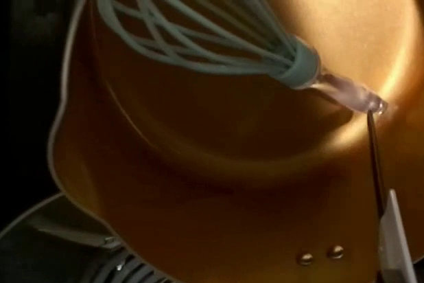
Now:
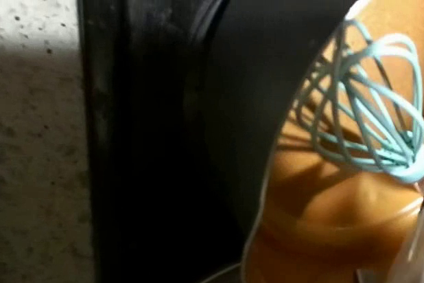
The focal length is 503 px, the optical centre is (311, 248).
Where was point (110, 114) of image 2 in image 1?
out of view
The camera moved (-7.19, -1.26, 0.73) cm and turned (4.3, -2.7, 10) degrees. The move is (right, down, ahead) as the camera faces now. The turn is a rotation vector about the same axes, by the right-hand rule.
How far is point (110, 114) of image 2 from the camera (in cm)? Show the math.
Match in image 1: out of view, so can't triangulate
Estimated depth ~ 28.3 cm
